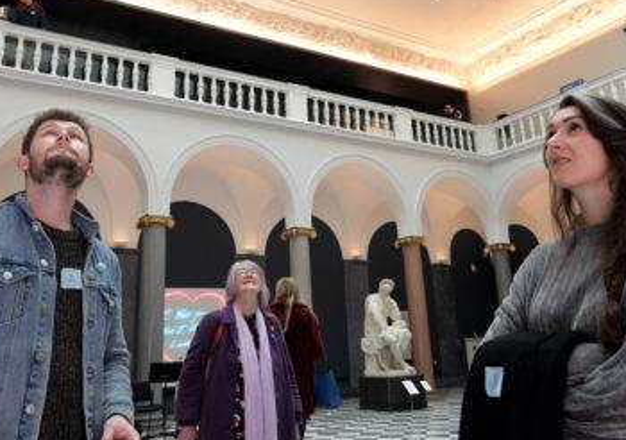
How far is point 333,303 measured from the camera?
49.3 feet

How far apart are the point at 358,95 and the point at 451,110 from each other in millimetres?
2604

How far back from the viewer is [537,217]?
16.9 m

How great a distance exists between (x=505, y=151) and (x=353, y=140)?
3.93 m

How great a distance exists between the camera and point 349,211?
15.4m

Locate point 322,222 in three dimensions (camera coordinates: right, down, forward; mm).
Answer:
(258, -5, 15382)

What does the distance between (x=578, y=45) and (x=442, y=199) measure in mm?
5280

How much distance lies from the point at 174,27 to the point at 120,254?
5338 millimetres

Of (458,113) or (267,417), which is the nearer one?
(267,417)

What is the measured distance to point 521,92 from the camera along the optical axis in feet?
56.0

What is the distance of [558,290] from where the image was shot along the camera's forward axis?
1.54 metres

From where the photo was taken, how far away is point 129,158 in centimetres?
1062

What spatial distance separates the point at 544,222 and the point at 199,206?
9.05 metres

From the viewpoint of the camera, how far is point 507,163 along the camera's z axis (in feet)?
47.7

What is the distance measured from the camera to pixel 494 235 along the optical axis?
1463cm

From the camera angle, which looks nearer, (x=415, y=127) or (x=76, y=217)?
(x=76, y=217)

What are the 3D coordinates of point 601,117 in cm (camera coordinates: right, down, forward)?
(73, -26, 154)

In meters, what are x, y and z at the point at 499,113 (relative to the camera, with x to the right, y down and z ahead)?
(5.40, -3.12, 17.68)

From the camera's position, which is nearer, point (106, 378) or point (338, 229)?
point (106, 378)

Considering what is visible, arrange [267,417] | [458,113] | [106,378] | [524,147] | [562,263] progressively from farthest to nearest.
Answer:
1. [458,113]
2. [524,147]
3. [267,417]
4. [106,378]
5. [562,263]

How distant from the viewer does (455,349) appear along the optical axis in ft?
53.0

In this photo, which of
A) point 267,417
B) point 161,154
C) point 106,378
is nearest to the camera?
point 106,378

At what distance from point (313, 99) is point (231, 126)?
7.55 feet
